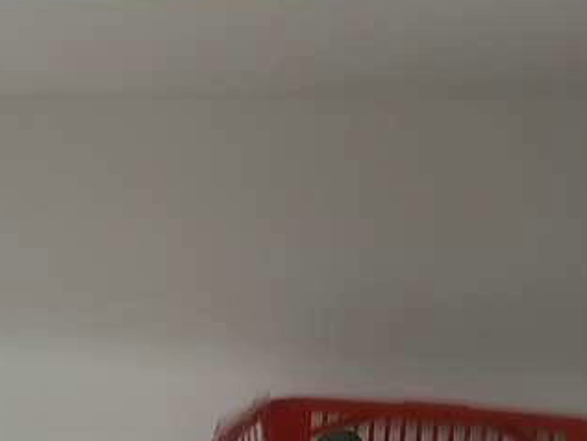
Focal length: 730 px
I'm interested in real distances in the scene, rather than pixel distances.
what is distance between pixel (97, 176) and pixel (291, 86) 16.9 cm.
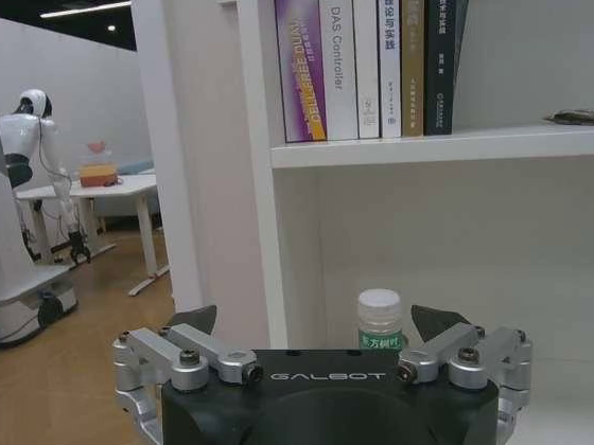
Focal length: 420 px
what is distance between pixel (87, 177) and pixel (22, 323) 111.5 cm.
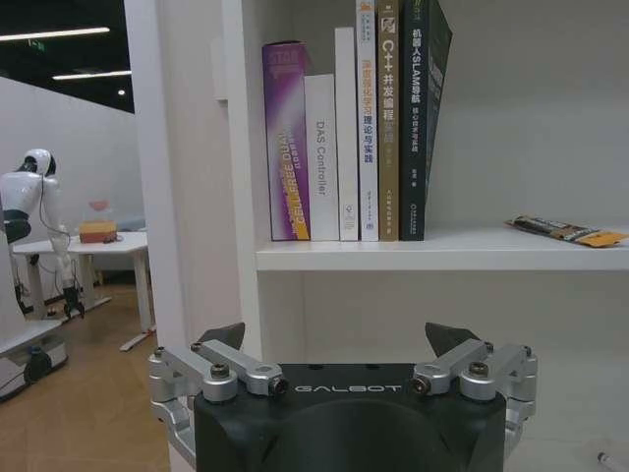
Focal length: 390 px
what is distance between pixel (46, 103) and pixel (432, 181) 430.5 cm.
